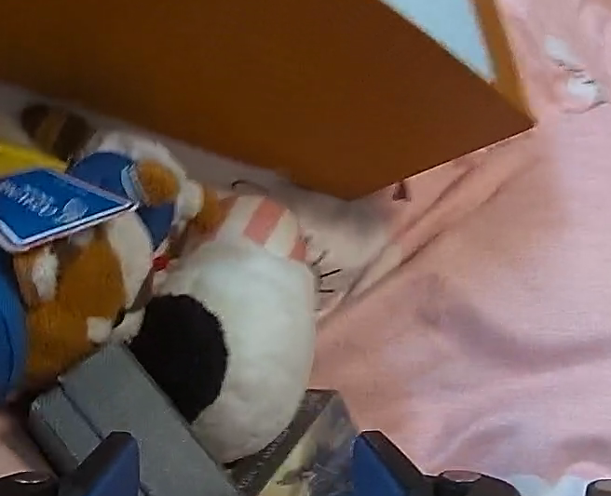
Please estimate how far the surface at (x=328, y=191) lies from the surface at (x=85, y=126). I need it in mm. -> About 123 millimetres
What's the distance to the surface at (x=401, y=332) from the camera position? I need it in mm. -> About 308 millimetres
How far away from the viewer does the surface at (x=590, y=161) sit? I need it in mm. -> About 418 millimetres
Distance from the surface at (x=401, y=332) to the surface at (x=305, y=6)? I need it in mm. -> About 158 millimetres
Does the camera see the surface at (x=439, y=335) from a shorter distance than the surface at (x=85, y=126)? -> No
